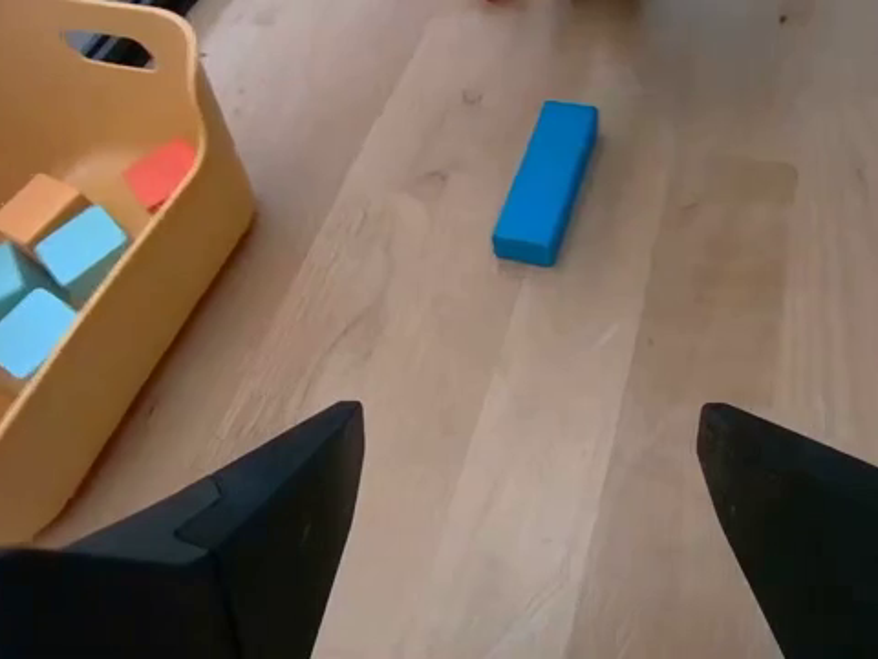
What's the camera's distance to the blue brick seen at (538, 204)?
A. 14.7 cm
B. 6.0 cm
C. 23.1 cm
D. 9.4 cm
C. 23.1 cm

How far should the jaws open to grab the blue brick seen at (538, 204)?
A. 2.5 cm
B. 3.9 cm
A. 2.5 cm

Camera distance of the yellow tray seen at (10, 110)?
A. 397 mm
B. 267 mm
B. 267 mm

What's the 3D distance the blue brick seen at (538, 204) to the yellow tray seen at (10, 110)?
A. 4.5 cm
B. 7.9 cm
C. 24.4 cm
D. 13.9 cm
C. 24.4 cm

